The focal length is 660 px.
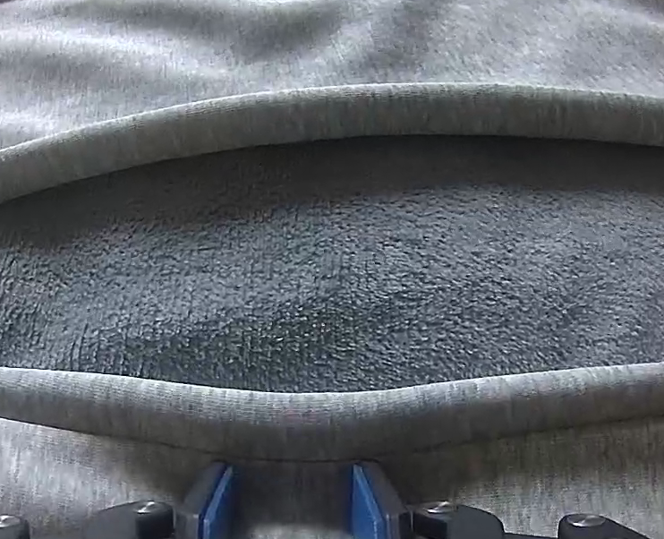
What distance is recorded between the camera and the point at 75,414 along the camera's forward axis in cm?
14.5

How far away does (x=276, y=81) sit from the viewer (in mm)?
239

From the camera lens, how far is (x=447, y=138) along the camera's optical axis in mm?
219

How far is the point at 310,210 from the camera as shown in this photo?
7.84 inches

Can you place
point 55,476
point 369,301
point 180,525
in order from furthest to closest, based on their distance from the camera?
point 369,301
point 55,476
point 180,525

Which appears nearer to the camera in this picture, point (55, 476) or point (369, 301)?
point (55, 476)

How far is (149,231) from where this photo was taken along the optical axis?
196 millimetres

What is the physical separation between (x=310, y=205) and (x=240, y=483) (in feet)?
0.303

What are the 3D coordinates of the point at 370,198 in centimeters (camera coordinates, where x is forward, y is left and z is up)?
(20.1, -1.2, 2.2)

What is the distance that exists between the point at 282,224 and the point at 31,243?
7.9cm

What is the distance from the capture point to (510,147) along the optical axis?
21.5cm

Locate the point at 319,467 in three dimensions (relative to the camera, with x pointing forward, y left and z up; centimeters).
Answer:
(13.8, 0.3, -4.2)

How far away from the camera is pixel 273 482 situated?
137mm

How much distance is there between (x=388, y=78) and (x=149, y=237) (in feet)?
0.347

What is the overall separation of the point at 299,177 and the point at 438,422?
0.096m

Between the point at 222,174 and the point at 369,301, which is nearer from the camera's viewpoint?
the point at 369,301

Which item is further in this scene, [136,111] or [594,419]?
[136,111]

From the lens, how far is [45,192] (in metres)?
0.208

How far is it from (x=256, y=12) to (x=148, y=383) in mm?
174

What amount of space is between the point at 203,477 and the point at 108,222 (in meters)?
0.100

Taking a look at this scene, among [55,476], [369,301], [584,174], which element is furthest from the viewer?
[584,174]

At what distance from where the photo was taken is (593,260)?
0.185m

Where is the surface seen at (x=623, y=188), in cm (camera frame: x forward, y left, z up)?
(20.4, -9.6, 2.8)
